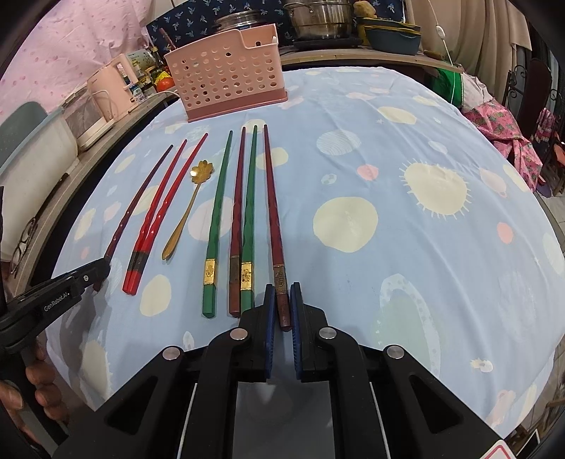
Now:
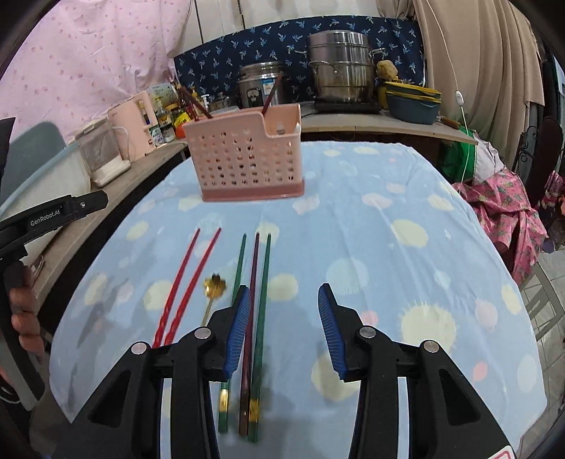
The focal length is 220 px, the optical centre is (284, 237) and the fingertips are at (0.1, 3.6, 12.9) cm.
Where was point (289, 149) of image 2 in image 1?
[268, 57]
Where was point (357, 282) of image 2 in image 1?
[350, 145]
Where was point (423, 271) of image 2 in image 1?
[417, 139]
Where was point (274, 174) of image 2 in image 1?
[256, 82]
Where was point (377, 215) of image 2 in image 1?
[362, 103]
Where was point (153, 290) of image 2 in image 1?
[138, 199]
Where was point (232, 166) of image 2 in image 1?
[214, 81]
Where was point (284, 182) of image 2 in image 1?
[267, 88]
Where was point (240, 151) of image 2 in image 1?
[221, 66]
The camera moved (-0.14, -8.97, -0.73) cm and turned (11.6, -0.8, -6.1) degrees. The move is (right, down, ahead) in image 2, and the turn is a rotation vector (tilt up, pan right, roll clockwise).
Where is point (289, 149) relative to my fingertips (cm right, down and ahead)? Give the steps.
Same point in image 1: (268, 57)
Lens distortion: too large to triangulate
Depth ≈ 30.8 cm
Right of the camera ≈ 0.8 cm
Down from the camera ≈ -13.1 cm
Offset = (right, down, depth) − fingertips = (0.8, -13.1, 30.8) − (0.1, 3.6, 12.9) = (0.7, -16.7, 17.9) cm
Between the fingers? no
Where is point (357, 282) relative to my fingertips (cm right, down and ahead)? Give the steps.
Same point in image 1: (350, 145)
Lens distortion: too large to triangulate
Depth ≈ 21.7 cm
Right of the camera ≈ 7.7 cm
Down from the camera ≈ 4.8 cm
Offset = (right, down, depth) − fingertips = (7.7, 4.8, 21.7) − (0.1, 3.6, 12.9) = (7.6, 1.2, 8.8) cm
Between the fingers? no
